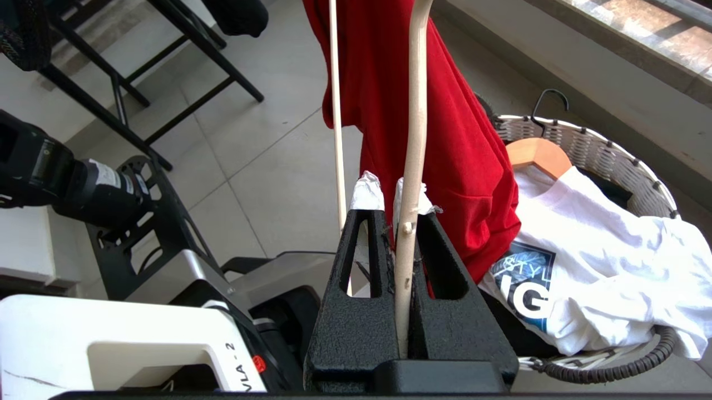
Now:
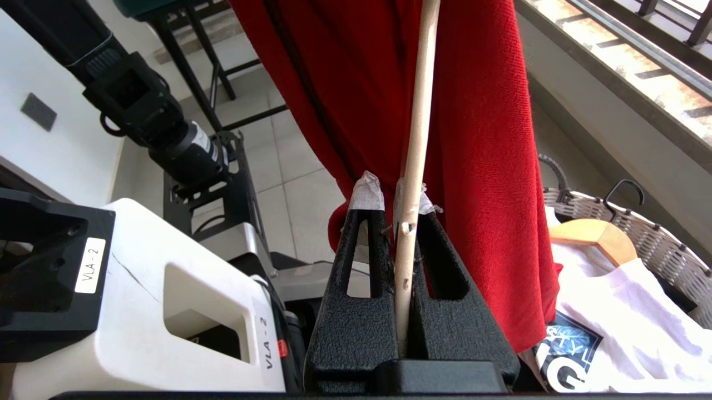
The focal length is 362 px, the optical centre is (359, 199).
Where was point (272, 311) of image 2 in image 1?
[239, 331]
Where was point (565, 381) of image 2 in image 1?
[531, 304]
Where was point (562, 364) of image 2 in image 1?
[525, 289]
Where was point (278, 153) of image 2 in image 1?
[213, 150]
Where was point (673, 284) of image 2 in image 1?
[609, 179]
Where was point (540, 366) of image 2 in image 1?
[507, 297]
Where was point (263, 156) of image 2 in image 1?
[199, 158]
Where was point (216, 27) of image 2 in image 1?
[97, 32]
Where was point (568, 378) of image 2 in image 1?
[533, 300]
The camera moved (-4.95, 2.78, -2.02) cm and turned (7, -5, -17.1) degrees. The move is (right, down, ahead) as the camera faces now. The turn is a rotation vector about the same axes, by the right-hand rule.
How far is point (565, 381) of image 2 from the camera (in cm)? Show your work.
Same point in image 1: (531, 304)
Lens distortion: small
Without the rotation = (531, 304) rotated by (-7, 5, 17.1) degrees = (532, 416)
Parallax in y = 416 − 381 = 35 px
Pixels from centre = 416 − 199 = 217 px
Depth = (focal length × move down − pixels from centre × move ahead) ÷ parallax = (362 × 2.78 − 217 × (-2.02)) ÷ 35 = (1006.36 − (-438.34)) ÷ 35 = 1444.7 ÷ 35 = 41.3 cm
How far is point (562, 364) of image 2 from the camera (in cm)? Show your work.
Same point in image 1: (525, 289)
Lens distortion: small
Without the rotation = (525, 289) rotated by (-7, 5, 17.1) degrees = (529, 397)
Parallax in x = 529 − 562 = -33 px
Pixels from centre = 529 − 359 = 170 px
Depth = (focal length × move right − pixels from centre × move ahead) ÷ parallax = (362 × (-4.95) − 170 × (-2.02)) ÷ (-33) = (-1791.9 − (-343.4)) ÷ (-33) = -1448.5 ÷ (-33) = 43.9 cm
